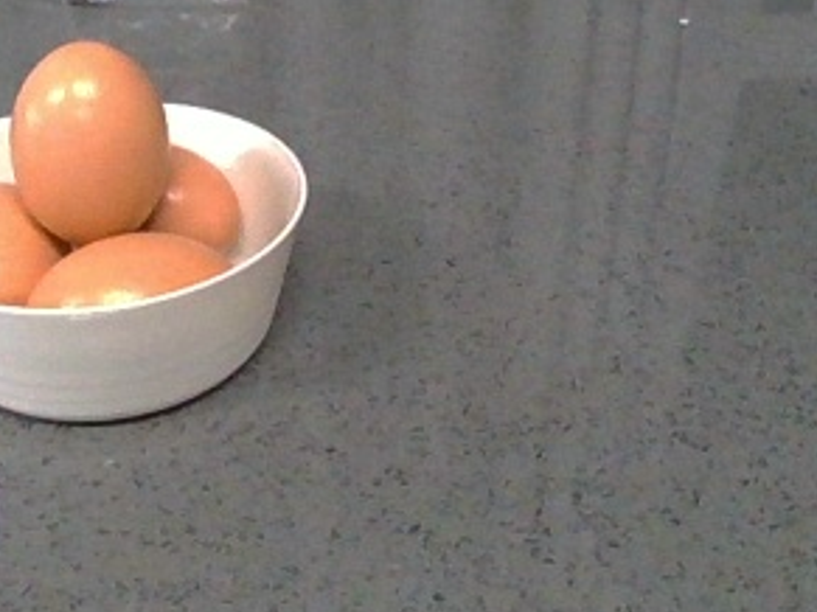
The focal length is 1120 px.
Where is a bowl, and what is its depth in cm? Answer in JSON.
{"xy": [144, 357], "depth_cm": 27.6}
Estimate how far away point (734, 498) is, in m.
0.274
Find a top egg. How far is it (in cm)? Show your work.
Pixel: (88, 122)
Edges: (76, 42), (100, 237)
Apparent size = √((100 - 76)² + (237 - 42)²) = 196 px
True size ≈ 5.2 cm
Distance from the camera = focal length × true size / apparent size = 1120 × 5.2 / 196 = 29.7 cm
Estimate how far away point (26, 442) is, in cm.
28.9
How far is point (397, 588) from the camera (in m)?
0.249
